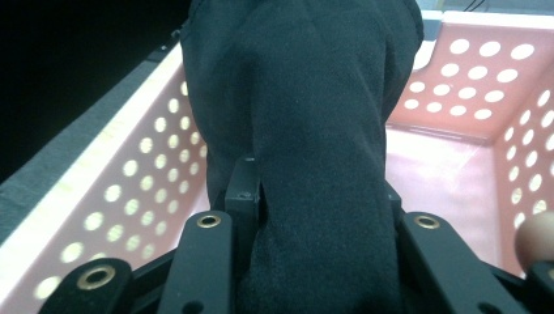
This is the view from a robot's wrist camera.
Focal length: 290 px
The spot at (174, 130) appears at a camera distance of 17 cm.
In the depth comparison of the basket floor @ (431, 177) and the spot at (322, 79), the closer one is the spot at (322, 79).
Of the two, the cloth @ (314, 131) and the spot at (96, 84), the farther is the spot at (96, 84).
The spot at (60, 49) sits 98 cm from the camera.
